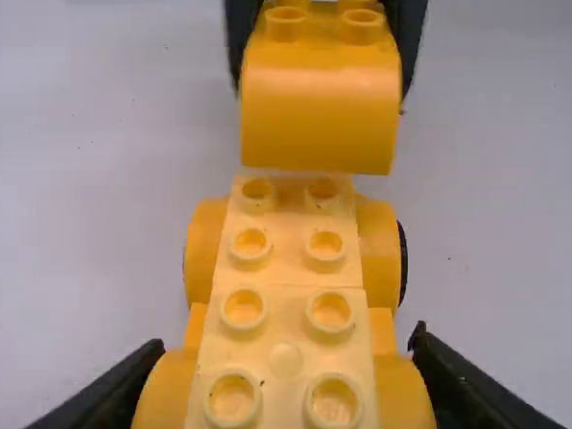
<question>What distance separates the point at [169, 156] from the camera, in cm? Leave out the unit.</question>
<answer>17.2</answer>
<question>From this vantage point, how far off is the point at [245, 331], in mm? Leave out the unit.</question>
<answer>68</answer>
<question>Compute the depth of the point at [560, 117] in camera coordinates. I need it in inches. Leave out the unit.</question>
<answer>7.3</answer>
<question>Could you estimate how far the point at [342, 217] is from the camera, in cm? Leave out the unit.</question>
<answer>9.0</answer>
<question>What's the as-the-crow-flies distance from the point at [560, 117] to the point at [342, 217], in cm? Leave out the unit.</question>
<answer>16.5</answer>
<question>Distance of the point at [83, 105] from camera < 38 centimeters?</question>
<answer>Yes</answer>
